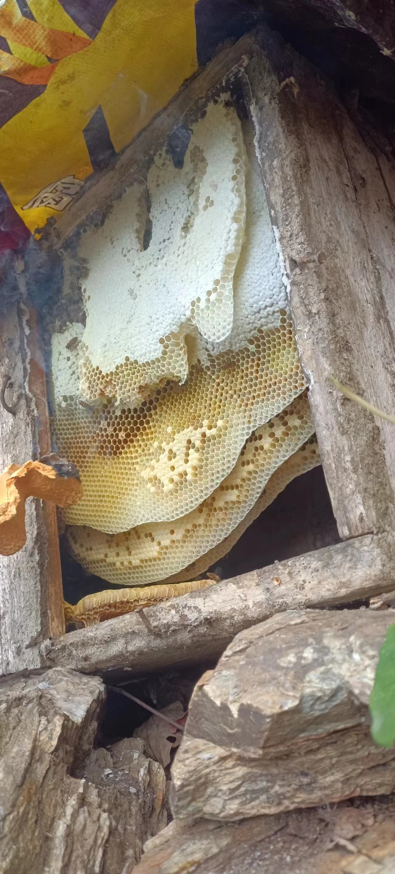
The depth at the beehive at (182, 370) is 0.572 m.
The straight-line distance between the broken comb piece at (127, 600) and the honeycomb at (164, 264) is 0.219 m.
The range from the camera to the honeycomb at (164, 264) is 0.583 m.
The depth at the weathered wooden plank at (45, 505) is 0.625 m.
A string stretched from the thin twig at (147, 707) to the beehive at (182, 370) would measure 0.215 m.
The distance from the camera to the thin twig at (147, 707) is 0.571 m.
From the viewpoint of this photo, the golden honeycomb at (176, 433) is 0.590 m away.
The z-distance from the camera to the broken comb piece at (127, 600) is 0.579 m.
